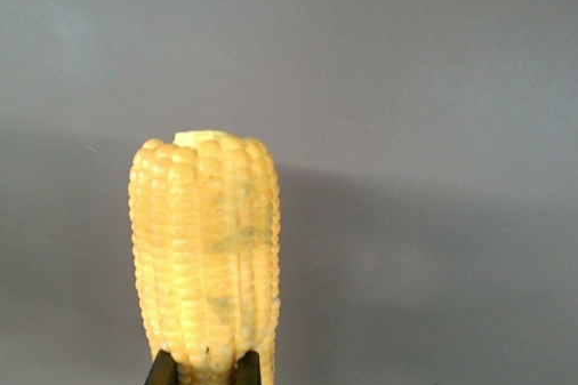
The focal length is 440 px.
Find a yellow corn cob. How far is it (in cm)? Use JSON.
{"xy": [205, 193], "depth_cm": 13.3}
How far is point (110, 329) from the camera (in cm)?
29.1
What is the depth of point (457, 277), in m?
0.28
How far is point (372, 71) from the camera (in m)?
0.25
